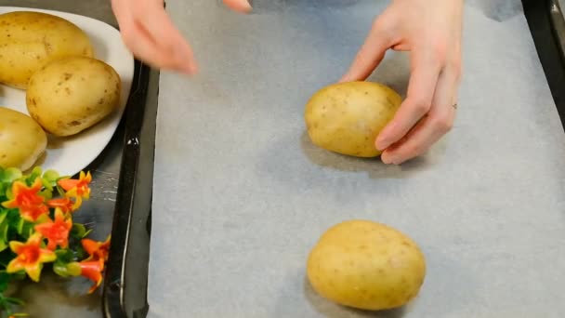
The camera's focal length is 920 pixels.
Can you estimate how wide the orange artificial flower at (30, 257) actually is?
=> 36 mm
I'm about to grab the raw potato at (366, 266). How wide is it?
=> 67 mm
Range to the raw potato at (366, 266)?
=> 702 mm
